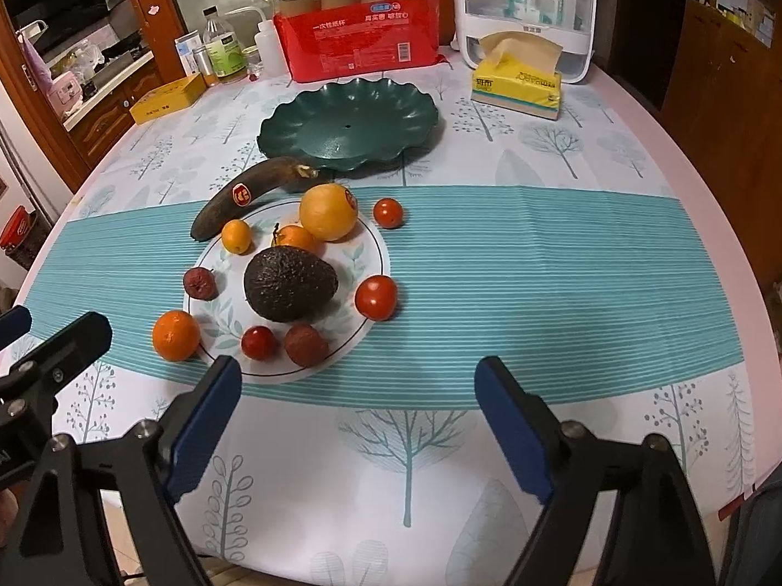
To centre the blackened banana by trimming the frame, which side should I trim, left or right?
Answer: Right.
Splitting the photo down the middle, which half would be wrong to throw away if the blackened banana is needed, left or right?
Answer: Left.
